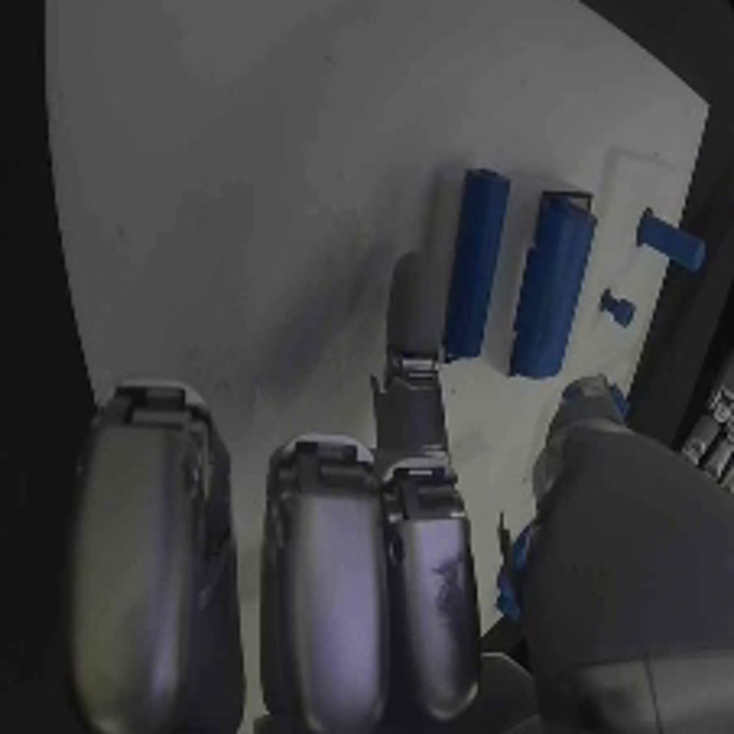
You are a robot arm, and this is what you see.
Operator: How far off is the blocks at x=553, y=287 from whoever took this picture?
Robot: 6.5 inches
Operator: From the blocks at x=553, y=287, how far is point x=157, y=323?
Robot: 5.6 inches
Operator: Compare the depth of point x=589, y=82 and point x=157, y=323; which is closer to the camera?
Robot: point x=157, y=323
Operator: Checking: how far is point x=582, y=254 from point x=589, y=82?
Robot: 3.0 inches
